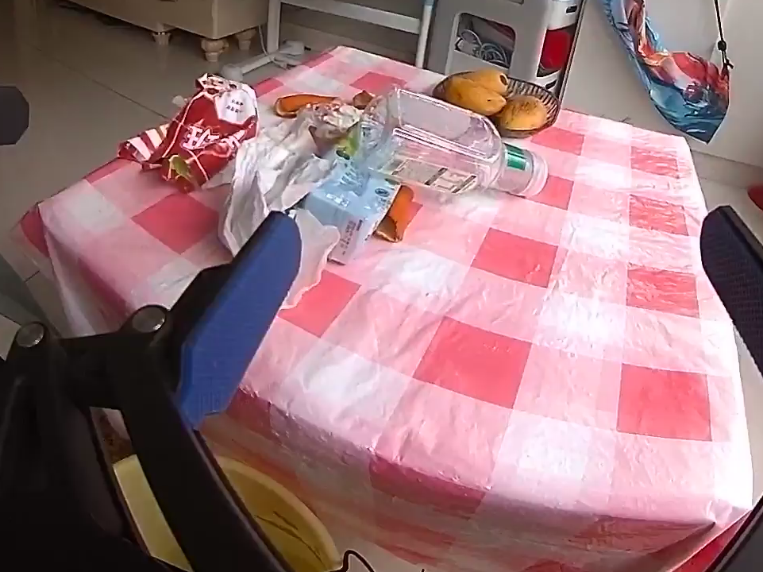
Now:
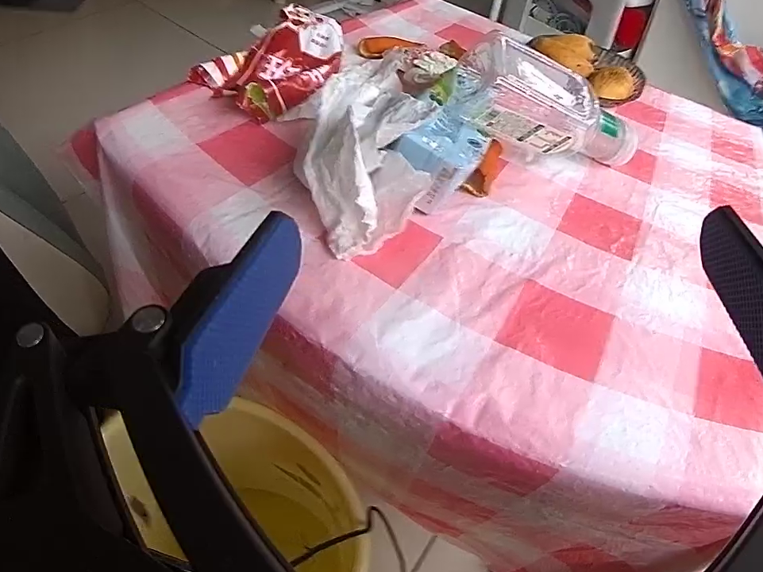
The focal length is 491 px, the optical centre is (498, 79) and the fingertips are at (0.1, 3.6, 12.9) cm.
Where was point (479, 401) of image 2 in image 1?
[401, 434]
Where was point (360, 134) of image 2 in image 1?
[267, 198]
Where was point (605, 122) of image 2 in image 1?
[511, 156]
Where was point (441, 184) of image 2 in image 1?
[351, 236]
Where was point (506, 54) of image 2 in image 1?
[401, 105]
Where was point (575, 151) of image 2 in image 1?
[486, 187]
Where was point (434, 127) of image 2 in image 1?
[342, 181]
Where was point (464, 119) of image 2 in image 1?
[371, 170]
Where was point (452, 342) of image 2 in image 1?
[373, 382]
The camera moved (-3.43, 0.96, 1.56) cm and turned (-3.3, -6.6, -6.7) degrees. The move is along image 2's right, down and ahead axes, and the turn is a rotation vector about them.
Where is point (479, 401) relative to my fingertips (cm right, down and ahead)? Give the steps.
Same point in image 1: (401, 434)
Lens distortion: too large to triangulate
Depth by eye ≈ 18.8 cm
Right of the camera ≈ -0.9 cm
Down from the camera ≈ 14.7 cm
From the fingertips = (right, down, depth) - fingertips = (-0.9, 14.7, 18.8) - (0.1, 3.6, 12.9) = (-1.0, 11.1, 5.9) cm
If I closed now, would that point be between the fingertips? no
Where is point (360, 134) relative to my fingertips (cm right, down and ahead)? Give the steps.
Same point in image 1: (267, 198)
Lens distortion: too large to triangulate
Depth by eye ≈ 27.1 cm
Right of the camera ≈ -7.9 cm
Down from the camera ≈ 3.1 cm
From the fingertips = (right, down, depth) - fingertips = (-7.9, 3.1, 27.1) - (0.1, 3.6, 12.9) = (-8.0, -0.5, 14.2) cm
If I closed now, would that point be between the fingertips? no
